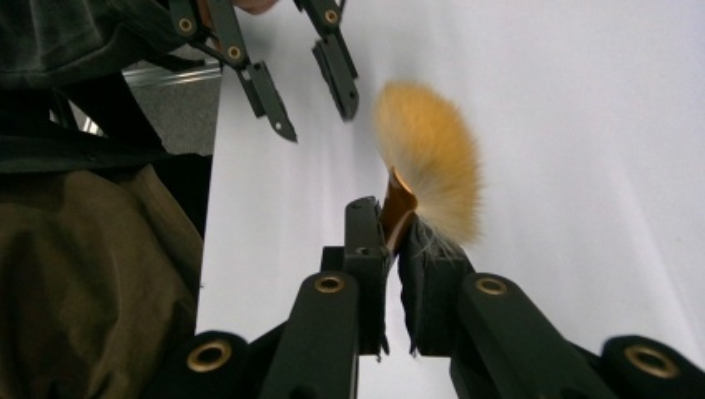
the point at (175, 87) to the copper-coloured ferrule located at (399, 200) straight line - 132.5 cm.
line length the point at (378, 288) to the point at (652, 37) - 33.1 cm.
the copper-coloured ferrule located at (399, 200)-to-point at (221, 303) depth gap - 15.4 cm.
